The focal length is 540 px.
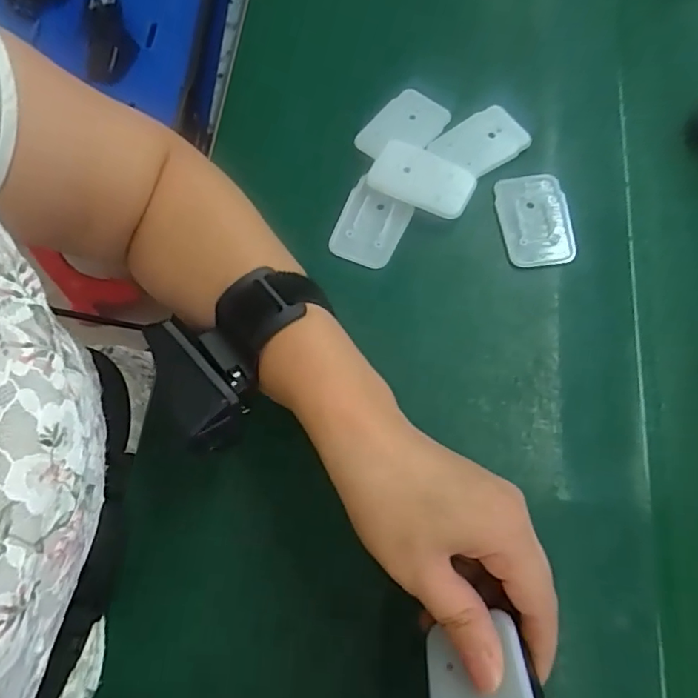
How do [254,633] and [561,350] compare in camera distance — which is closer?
[254,633]

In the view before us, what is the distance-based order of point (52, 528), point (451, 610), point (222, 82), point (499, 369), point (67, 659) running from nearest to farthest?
point (52, 528), point (451, 610), point (67, 659), point (499, 369), point (222, 82)

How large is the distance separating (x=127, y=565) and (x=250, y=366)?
0.140 m

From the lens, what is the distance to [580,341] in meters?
0.332

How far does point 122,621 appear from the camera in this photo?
0.288 metres

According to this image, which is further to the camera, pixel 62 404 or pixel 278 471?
pixel 278 471

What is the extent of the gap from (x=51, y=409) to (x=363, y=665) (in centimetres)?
21.6

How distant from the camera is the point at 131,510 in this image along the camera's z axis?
11.83 inches

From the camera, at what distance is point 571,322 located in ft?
1.103

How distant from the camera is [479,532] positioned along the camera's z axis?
20.4cm

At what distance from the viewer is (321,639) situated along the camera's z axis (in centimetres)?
29.7

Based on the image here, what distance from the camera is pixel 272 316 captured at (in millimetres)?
245

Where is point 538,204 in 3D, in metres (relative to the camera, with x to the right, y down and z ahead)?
(0.127, -0.097, 0.363)

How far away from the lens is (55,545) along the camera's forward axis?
182 millimetres

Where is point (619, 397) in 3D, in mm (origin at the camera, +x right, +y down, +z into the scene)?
(156, 28, 311)

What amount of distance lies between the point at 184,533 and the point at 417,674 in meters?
0.148

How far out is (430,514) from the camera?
0.208m

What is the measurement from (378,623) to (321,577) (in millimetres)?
39

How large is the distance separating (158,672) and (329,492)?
128 millimetres

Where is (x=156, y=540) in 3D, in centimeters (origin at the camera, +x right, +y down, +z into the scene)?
(-10.7, 10.7, 30.1)

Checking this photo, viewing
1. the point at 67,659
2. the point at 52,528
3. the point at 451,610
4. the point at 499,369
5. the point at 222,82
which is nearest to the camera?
the point at 52,528

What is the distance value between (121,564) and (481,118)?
1.199ft

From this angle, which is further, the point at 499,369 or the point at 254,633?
the point at 499,369
